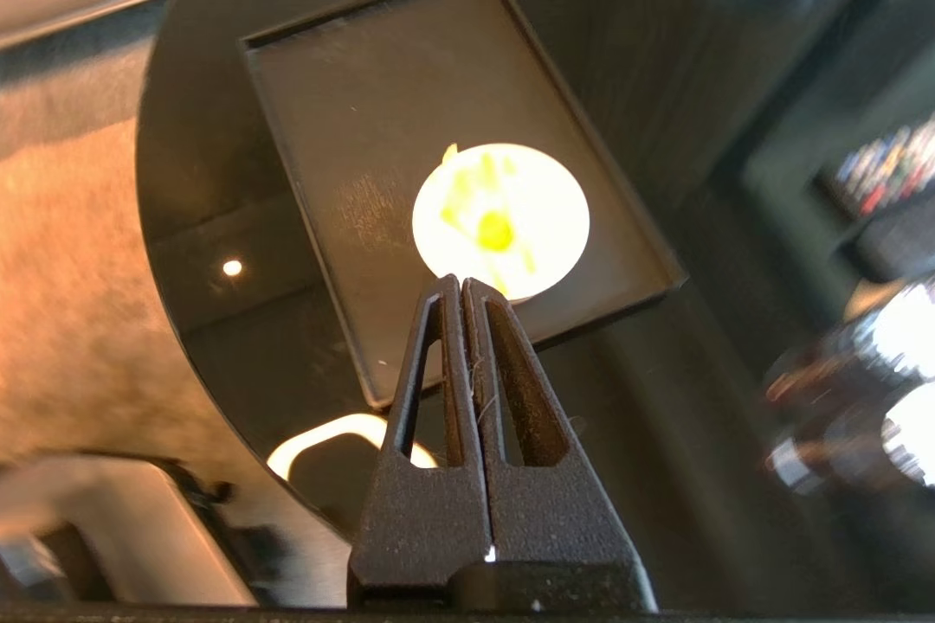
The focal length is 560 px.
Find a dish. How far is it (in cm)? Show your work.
Location: (545, 199)
Endpoints: (420, 187), (584, 248)
Size in the image = √((584 - 420)² + (248 - 187)²) = 175 px
True size ≈ 12.4 cm
Depth = focal length × true size / size in the image = 560 × 12.4 / 175 = 39.7 cm
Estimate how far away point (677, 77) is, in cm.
46.9
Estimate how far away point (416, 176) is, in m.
0.449
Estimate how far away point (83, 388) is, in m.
1.088
